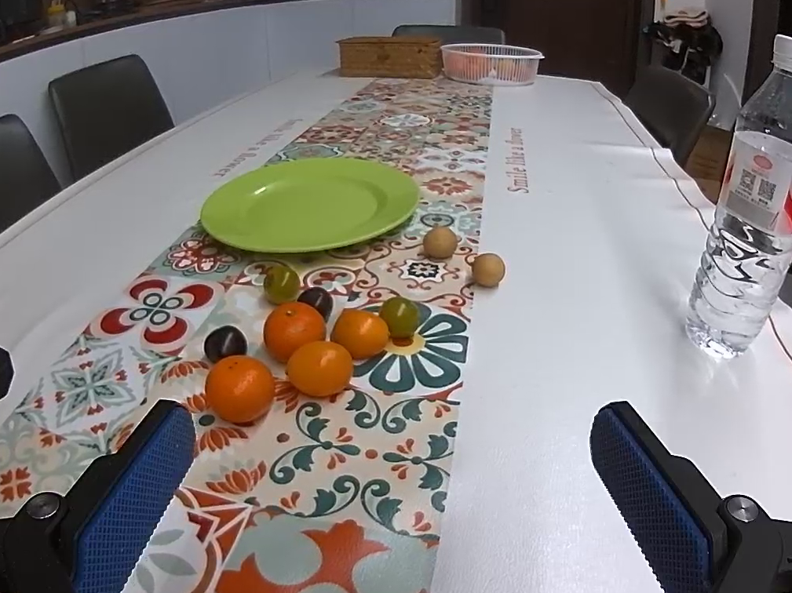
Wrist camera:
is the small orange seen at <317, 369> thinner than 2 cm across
no
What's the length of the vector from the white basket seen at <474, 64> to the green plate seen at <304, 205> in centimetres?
78.1 cm
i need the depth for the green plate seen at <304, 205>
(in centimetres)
49.4 cm
